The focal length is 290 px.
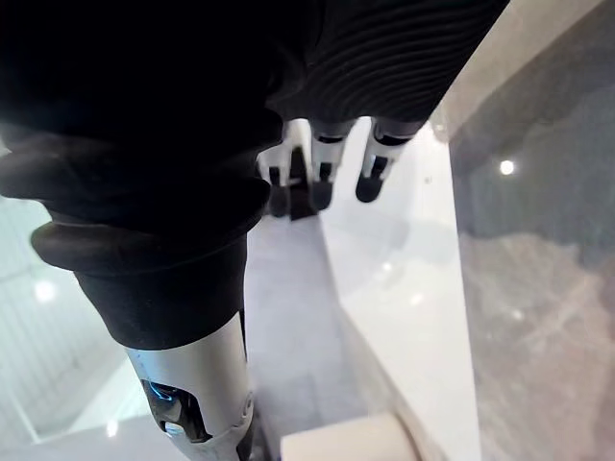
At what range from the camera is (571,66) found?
0.131 meters

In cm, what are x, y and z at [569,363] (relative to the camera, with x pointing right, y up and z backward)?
(11.2, -5.1, -12.0)

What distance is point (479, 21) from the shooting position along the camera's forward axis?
6.3cm

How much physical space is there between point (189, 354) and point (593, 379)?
0.145 metres

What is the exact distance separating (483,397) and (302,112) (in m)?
0.164

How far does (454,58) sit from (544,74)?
0.114 m

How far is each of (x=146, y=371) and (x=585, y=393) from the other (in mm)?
151

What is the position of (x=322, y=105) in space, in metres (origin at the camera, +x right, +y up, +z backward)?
(0.007, 0.043, -0.092)

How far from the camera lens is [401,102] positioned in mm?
91

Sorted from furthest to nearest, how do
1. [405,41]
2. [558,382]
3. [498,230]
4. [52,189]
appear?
[498,230], [558,382], [405,41], [52,189]

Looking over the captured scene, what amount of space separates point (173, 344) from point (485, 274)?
17.6 cm

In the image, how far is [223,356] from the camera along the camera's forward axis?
0.072 meters

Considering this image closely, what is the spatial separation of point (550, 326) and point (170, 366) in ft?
0.534

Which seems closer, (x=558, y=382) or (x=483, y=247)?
(x=558, y=382)

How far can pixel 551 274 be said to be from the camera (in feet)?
0.462

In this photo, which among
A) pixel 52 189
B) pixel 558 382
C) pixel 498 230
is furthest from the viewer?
pixel 498 230

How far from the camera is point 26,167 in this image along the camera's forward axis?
0.141ft

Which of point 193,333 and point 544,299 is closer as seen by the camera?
point 193,333

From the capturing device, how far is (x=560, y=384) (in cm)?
11.9

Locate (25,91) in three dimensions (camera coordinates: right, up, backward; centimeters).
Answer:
(-3.8, 2.1, -3.9)

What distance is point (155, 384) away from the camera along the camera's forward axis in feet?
0.222

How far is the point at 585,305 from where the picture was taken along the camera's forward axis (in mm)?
124

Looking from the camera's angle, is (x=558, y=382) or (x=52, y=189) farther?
(x=558, y=382)
